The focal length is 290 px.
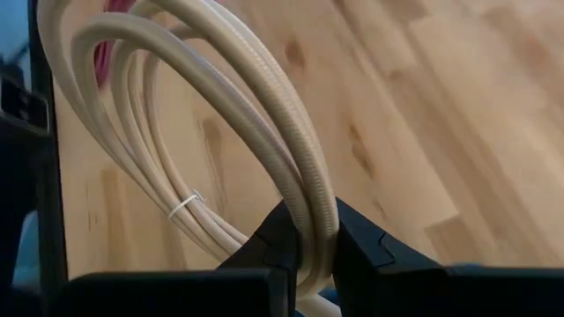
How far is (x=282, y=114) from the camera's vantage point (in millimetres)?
72

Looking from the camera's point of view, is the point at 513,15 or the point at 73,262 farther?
the point at 513,15

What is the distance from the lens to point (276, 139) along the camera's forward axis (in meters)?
0.08

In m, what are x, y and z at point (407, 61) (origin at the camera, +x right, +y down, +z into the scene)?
(0.121, -0.099, 0.289)

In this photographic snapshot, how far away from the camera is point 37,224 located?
0.25 meters

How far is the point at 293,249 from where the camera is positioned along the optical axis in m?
0.07

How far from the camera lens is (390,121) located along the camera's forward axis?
0.27 meters

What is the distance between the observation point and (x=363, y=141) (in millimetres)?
261

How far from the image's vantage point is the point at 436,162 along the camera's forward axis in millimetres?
250

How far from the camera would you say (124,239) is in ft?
0.80

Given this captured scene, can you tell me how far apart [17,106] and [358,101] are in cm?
30.4

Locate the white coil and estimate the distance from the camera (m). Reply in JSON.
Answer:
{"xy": [310, 231], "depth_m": 0.082}

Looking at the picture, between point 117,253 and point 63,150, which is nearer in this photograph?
point 117,253

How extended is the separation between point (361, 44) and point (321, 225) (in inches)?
10.56

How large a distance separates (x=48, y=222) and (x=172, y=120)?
0.14 meters

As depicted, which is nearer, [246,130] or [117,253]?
[246,130]

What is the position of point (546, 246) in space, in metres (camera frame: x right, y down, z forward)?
(0.203, 0.069, 0.222)

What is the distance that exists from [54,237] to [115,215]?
0.06 m
